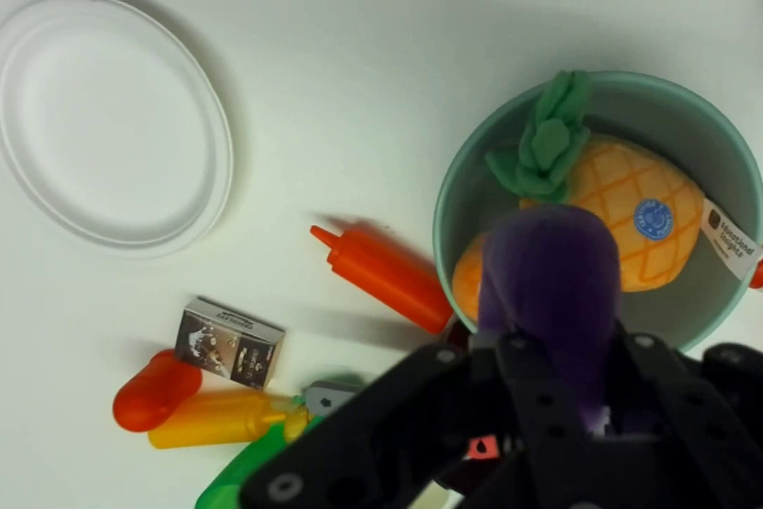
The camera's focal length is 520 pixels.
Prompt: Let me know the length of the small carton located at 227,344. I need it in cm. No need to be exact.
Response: 8 centimetres

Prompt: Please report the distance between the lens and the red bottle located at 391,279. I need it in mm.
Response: 353 millimetres

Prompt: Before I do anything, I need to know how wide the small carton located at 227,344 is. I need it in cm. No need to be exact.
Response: 5 centimetres

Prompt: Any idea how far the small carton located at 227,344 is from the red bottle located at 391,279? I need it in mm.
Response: 147 millimetres

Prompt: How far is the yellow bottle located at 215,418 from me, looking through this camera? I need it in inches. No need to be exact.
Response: 16 inches

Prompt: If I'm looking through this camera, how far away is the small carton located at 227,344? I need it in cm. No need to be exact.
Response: 40 centimetres

